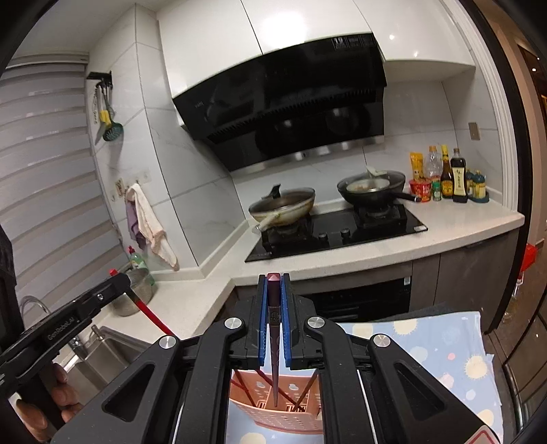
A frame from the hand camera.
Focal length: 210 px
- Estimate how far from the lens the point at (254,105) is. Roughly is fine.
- Approx. 76 cm.
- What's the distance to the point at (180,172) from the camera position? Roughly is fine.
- Approx. 81 cm.
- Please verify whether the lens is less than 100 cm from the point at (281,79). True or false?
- True.
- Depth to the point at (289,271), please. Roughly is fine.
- Approx. 72 cm.
